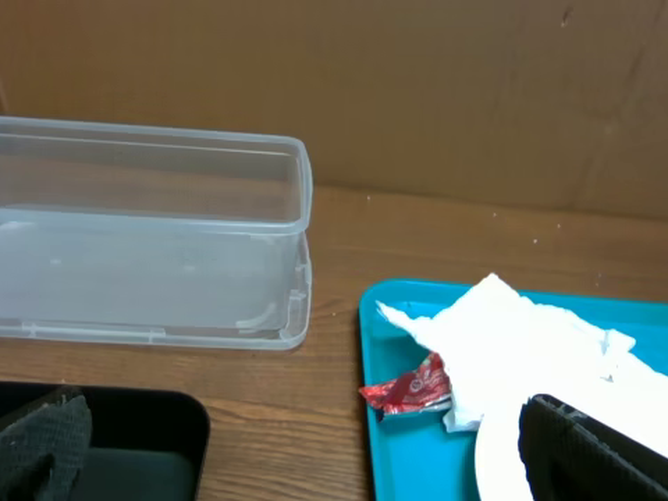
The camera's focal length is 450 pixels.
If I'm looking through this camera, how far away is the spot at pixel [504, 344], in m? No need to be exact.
~0.34 metres

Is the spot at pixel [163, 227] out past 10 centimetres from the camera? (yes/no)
yes

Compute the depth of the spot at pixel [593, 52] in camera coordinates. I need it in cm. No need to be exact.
~53 centimetres

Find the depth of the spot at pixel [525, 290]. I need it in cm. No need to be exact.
~45 centimetres

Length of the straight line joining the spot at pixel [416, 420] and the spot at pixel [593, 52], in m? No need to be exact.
~0.48 metres

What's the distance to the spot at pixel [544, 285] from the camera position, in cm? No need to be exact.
~46 centimetres

